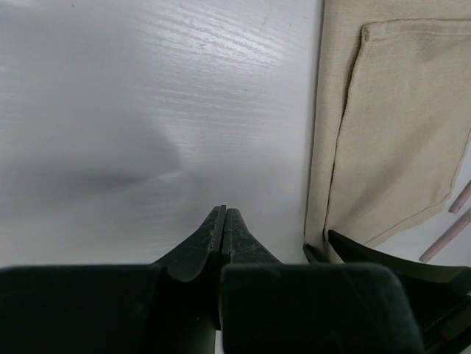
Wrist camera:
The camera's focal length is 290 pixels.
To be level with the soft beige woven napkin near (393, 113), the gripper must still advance 12.3 centimeters.
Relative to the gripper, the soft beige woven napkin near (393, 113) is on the right.
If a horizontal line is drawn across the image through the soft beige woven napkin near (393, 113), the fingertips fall below it.
